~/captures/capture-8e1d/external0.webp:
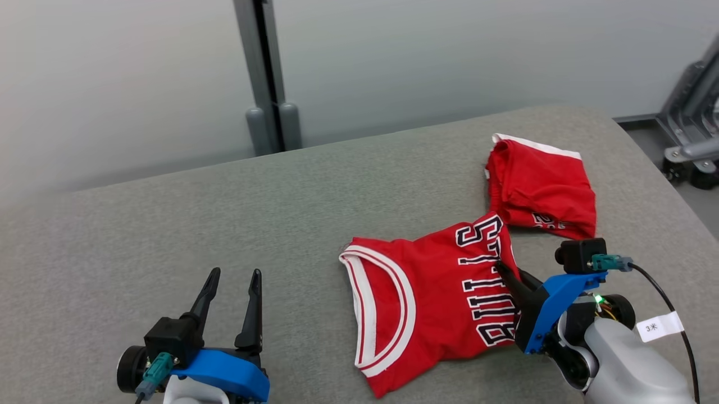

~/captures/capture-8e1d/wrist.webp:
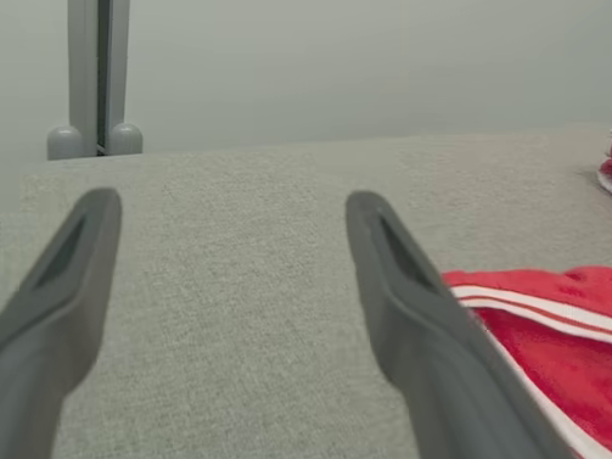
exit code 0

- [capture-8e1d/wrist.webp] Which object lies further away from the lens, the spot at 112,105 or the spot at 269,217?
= spot at 112,105
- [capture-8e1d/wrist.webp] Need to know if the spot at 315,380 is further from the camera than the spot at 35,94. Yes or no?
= no
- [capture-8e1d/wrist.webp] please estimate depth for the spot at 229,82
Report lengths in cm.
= 73.7
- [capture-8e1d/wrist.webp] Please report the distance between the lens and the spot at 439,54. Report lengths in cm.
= 83.8
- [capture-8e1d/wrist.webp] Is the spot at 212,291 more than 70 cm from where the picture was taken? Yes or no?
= no
